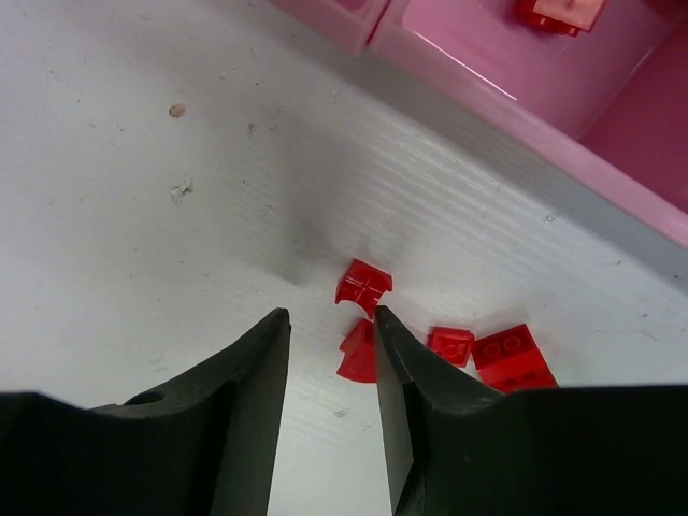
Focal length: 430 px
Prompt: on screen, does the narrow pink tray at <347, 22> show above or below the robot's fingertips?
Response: above

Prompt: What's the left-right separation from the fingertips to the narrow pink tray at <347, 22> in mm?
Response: 5 mm right

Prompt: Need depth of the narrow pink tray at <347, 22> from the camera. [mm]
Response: about 55 mm

